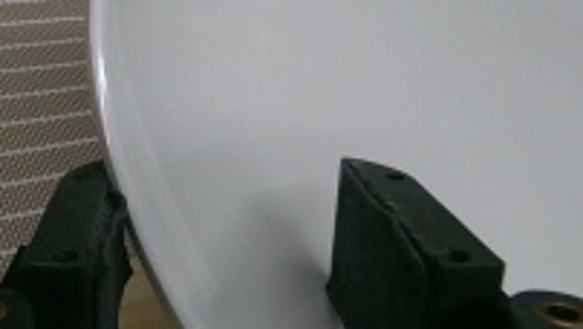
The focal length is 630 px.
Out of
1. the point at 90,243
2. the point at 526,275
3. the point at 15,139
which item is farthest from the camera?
the point at 15,139

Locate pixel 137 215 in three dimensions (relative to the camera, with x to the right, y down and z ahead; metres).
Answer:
(-0.023, 0.008, 0.092)

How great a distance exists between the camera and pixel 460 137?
0.172 m

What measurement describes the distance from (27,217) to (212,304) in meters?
0.133

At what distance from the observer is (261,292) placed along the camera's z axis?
0.099m

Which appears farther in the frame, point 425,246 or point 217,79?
point 217,79

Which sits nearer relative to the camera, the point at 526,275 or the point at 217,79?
the point at 217,79

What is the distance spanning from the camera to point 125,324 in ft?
0.646

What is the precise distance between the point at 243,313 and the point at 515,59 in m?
0.132

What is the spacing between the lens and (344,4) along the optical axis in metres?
0.168

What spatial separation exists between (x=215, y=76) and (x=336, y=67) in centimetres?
3.9

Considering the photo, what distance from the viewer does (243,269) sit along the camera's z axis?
0.328ft

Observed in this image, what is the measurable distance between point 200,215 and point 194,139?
0.053 ft

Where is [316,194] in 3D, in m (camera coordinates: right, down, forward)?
(0.004, 0.006, 0.125)

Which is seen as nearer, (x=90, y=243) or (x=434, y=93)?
(x=90, y=243)

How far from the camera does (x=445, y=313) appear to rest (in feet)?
0.255

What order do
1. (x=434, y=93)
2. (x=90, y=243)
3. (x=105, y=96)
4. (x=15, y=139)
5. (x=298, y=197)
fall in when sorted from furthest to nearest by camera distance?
(x=15, y=139)
(x=434, y=93)
(x=298, y=197)
(x=105, y=96)
(x=90, y=243)

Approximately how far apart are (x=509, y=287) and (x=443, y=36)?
0.239 feet

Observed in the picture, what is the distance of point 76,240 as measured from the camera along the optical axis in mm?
76

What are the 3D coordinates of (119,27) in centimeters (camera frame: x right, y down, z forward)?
(-3.1, -2.5, 11.0)

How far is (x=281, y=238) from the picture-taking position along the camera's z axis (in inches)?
4.35

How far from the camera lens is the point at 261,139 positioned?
0.124 m

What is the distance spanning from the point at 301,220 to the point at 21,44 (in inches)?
7.03
